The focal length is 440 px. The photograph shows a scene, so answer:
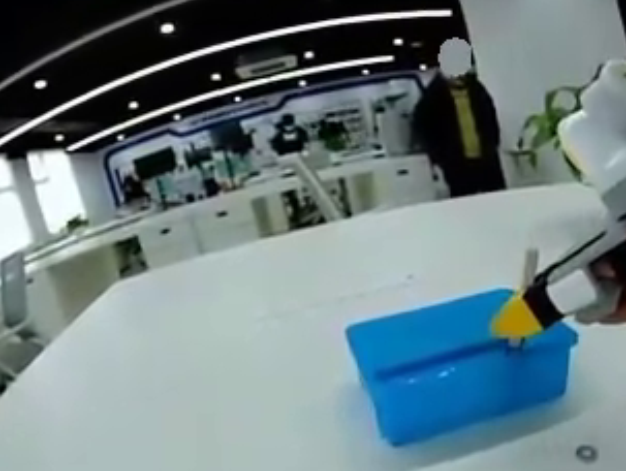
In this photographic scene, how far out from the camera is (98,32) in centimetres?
328.7

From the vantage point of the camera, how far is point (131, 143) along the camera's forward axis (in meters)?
5.520

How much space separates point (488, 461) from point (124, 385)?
0.436m

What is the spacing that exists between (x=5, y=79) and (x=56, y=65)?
57.4 cm

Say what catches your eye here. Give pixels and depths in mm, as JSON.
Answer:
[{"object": "container", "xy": [451, 387], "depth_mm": 273}]

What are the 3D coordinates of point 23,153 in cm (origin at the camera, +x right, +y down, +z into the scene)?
(-412.3, -145.4, 530.1)

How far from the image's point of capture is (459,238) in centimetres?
78.2

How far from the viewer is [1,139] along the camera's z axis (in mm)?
4367

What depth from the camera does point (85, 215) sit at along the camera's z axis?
5.510 metres

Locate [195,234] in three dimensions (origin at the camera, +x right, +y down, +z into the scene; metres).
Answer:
(-0.749, -0.024, 2.736)

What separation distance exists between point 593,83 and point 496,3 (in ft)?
12.377

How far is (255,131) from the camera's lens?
532.8 cm

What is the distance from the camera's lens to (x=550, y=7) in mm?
2717

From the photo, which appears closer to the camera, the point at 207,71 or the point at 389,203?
the point at 389,203

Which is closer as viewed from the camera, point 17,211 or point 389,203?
point 389,203

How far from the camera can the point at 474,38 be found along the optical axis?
3525 millimetres

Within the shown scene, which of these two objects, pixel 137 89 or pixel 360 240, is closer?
pixel 360 240

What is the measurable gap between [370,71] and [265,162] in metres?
1.796
